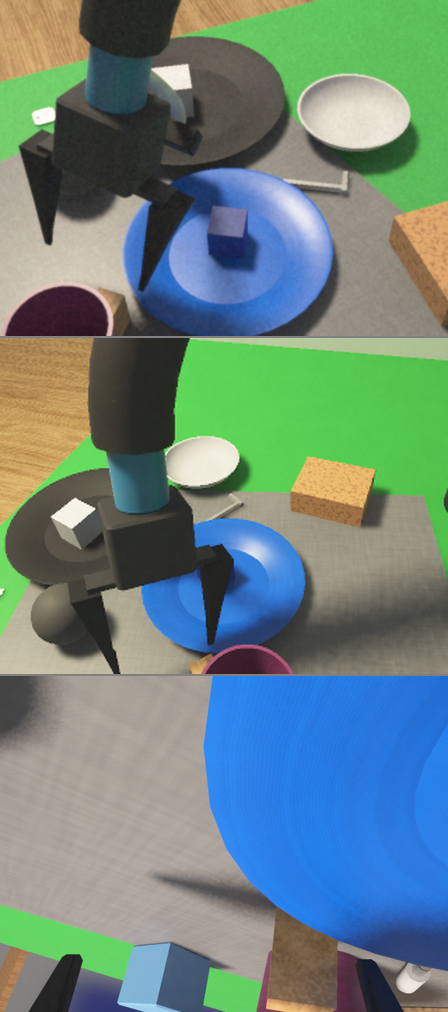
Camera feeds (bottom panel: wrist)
What's the distance to the plug seen at [412, 977] from the camera position? In inches, please.
7.5
How far are the block seen at [302, 967] and the plug seen at [412, 977] from each other? In inches, please.
3.1
What's the range from the camera to the spot at pixel [46, 684]? In inches, please.
3.3
Taking depth into account, what's the distance between the spot at pixel [177, 934] and the spot at pixel [92, 952]? In inches, please.
4.8
Please report how much more distance separates the camera from the spot at pixel [92, 952] than from the spot at pixel [436, 917]. In inches, please.
7.4
